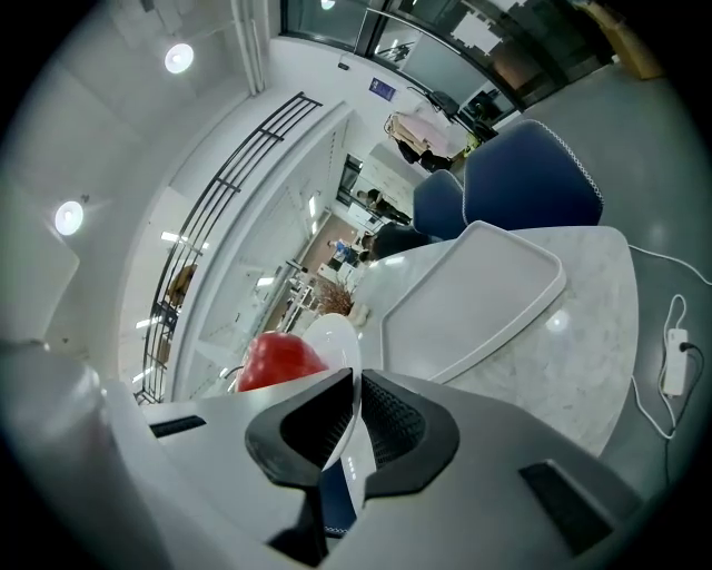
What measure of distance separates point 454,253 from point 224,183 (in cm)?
382.6

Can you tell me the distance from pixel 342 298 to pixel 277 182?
2839 mm

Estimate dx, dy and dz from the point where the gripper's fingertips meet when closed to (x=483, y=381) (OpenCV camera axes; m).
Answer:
(0.192, 0.081, 0.088)

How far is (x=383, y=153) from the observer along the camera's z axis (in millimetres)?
3200

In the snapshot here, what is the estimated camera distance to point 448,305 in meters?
0.327

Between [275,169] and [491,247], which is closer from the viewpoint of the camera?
[491,247]

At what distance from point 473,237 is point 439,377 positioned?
31.5cm

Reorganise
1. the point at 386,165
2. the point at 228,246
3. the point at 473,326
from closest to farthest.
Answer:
the point at 473,326, the point at 228,246, the point at 386,165

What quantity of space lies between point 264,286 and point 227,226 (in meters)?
2.316

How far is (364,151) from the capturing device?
3640 mm

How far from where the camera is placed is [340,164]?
14.978ft

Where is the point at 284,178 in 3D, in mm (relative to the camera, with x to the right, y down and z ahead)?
(-1238, -1884, 2426)

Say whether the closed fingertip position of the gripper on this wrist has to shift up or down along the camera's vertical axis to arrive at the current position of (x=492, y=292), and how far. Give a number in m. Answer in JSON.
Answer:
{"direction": "up", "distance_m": 0.049}

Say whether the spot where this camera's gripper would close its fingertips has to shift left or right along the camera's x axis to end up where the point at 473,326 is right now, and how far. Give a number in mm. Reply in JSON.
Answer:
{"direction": "right", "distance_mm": 205}

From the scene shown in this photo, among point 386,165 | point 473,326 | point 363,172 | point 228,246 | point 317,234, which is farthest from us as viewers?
point 317,234

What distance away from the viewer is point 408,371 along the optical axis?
0.328 metres

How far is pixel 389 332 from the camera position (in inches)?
18.58

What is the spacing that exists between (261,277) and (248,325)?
2154mm

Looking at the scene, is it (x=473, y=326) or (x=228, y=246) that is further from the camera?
(x=228, y=246)

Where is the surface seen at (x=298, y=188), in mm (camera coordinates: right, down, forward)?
(-1381, -2384, 3512)

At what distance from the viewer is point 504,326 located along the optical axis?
0.653 feet

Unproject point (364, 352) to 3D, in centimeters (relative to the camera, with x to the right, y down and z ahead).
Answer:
(2.5, 22.4, 58.0)

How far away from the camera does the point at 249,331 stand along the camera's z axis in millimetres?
2531

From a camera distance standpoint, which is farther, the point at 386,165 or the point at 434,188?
the point at 386,165

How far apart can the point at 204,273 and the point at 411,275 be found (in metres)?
3.099

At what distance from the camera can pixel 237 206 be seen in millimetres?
2213

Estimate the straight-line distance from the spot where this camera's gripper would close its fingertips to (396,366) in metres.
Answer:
0.308
